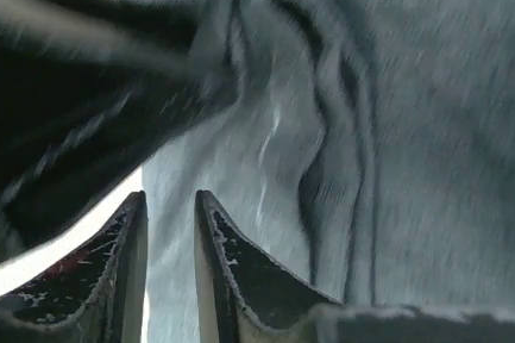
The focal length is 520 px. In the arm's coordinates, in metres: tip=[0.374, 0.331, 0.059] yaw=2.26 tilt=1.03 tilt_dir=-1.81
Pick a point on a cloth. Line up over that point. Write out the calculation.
Cloth: pixel (441, 155)
Where the gripper would land: (249, 181)
Offset right in the picture ≈ 0.061 m
Offset up in the picture ≈ 0.017 m
Picture right, in the arm's axes = (cos(yaw), sin(yaw)) = (cos(2.26), sin(2.26)) = (-0.636, 0.772)
Picture up, in the arm's axes = (-sin(yaw), cos(yaw)) = (-0.772, -0.636)
Move = offset right · picture right + offset up · picture up = 0.061 · (-0.636, 0.772) + 0.017 · (-0.772, -0.636) = (-0.052, 0.036) m
Target = tip + move = (0.374, 0.331) + (-0.052, 0.036) = (0.322, 0.367) m
Distance to move = √((-0.052)² + 0.036²) = 0.063 m
Lined up already (within 0.02 m)? 0.063 ≥ 0.02, so no
